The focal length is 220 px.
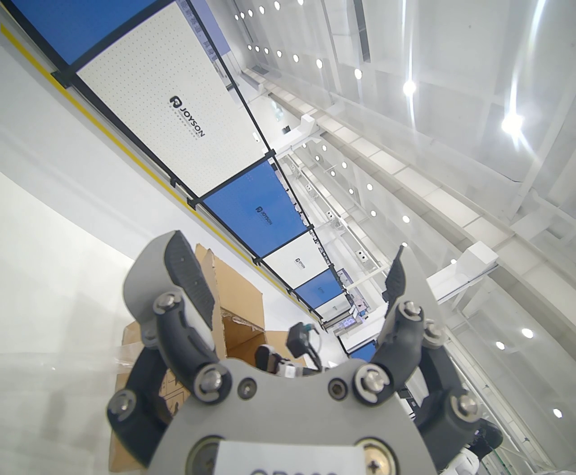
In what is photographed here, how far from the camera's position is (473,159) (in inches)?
261.88

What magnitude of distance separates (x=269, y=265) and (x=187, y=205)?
72.40 inches

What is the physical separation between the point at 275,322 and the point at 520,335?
9.04 m

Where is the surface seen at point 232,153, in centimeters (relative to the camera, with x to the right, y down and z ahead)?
(-67.1, -94.0, 236.1)

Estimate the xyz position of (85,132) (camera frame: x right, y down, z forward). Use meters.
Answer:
(-1.550, -0.781, 1.493)

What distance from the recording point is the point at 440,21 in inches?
204.79

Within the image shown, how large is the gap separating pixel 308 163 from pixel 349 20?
5.90 metres

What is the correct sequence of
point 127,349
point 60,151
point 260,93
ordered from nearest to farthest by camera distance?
point 127,349
point 60,151
point 260,93

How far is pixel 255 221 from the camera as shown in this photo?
3.11 metres

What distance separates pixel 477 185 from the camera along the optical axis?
6.97 m

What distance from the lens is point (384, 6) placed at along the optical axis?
19.617 feet

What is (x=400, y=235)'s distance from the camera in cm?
948.8

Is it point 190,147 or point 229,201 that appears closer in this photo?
point 190,147

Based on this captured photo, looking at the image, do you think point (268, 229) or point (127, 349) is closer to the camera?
point (127, 349)

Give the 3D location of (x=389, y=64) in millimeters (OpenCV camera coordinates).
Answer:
(3253, -5966, 7045)

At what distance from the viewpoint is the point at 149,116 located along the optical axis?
73.44 inches

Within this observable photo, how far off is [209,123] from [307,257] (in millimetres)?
2734

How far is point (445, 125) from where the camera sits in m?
6.88

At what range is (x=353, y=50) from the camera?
7.54 meters

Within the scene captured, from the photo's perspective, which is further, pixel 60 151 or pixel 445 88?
pixel 445 88

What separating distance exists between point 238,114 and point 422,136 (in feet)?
25.81

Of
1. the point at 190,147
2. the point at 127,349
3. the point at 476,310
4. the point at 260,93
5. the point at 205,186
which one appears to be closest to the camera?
the point at 127,349

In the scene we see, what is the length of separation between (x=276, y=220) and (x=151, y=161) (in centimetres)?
171.4
